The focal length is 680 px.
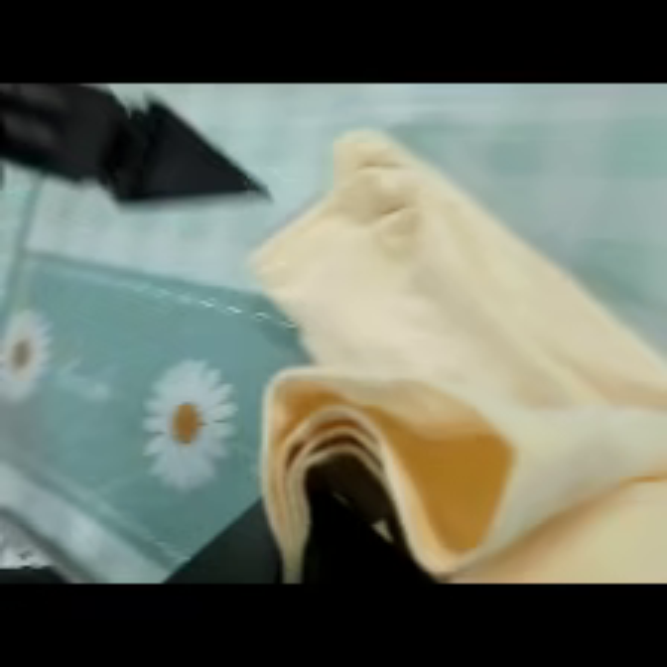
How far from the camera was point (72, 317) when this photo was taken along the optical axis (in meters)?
0.759

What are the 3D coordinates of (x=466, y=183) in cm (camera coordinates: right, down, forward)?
(12.4, -13.2, 48.0)

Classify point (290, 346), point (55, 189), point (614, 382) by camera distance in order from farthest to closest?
point (55, 189), point (290, 346), point (614, 382)

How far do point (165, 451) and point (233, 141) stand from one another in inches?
11.70

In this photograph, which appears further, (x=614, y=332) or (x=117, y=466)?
(x=117, y=466)

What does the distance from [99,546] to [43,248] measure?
373mm

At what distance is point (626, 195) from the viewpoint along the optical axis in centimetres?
41.3

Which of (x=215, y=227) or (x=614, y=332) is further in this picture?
(x=215, y=227)

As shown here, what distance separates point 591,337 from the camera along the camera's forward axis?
384 millimetres

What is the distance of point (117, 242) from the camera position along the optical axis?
73.2cm

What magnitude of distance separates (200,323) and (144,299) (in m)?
0.091

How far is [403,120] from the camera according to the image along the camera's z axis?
52.3cm

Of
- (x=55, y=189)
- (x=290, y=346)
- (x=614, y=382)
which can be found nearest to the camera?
(x=614, y=382)

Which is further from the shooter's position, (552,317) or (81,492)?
(81,492)

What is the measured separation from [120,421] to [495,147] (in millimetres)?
424

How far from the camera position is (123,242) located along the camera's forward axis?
0.726m

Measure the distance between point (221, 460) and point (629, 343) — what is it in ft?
1.086

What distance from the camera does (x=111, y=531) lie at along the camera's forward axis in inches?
26.05

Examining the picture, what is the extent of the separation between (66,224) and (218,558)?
0.734 meters

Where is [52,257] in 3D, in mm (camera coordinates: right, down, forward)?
(-281, -134, 808)

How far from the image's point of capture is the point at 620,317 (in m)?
0.401

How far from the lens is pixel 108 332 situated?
0.714 meters

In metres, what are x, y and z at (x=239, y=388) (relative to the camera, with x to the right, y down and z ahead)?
(-0.043, 0.015, 0.582)
